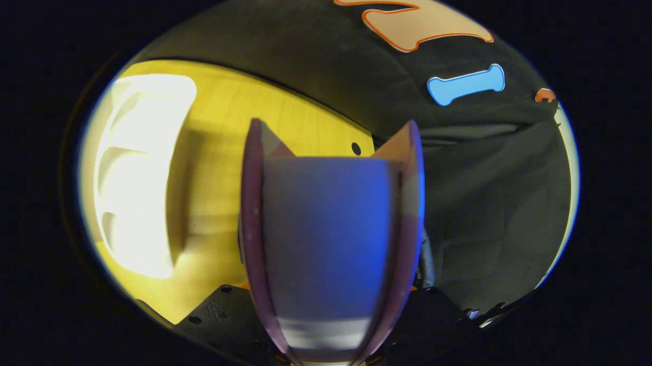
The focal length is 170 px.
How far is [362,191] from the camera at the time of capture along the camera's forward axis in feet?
0.197

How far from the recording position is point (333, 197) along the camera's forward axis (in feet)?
0.197

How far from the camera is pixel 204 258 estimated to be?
0.220 m

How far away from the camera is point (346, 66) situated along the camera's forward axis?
0.909 feet

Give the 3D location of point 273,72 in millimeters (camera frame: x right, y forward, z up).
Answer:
(-126, 301, 294)

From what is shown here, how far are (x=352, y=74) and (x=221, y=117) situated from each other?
0.998 ft

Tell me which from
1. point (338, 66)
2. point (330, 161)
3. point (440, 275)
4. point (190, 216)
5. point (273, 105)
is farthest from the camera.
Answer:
point (440, 275)

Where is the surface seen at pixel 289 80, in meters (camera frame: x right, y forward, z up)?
(-0.091, 0.335, 0.285)

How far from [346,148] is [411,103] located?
271 millimetres

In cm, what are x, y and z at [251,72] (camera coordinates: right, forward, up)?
(-18.4, 29.5, 30.5)

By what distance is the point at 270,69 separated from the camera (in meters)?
0.286

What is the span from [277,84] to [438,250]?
1.178m

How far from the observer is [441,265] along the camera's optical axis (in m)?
0.723

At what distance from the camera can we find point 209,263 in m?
0.223

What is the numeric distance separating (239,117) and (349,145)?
369 mm

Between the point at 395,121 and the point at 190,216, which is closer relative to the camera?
the point at 190,216

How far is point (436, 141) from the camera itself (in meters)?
0.580

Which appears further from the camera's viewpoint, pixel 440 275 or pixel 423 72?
pixel 440 275

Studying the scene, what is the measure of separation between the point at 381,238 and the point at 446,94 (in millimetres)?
481

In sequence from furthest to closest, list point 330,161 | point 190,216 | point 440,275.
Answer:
1. point 440,275
2. point 190,216
3. point 330,161

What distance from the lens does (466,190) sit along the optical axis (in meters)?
0.528

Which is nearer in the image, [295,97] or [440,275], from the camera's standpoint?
[295,97]

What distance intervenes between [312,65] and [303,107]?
0.554ft
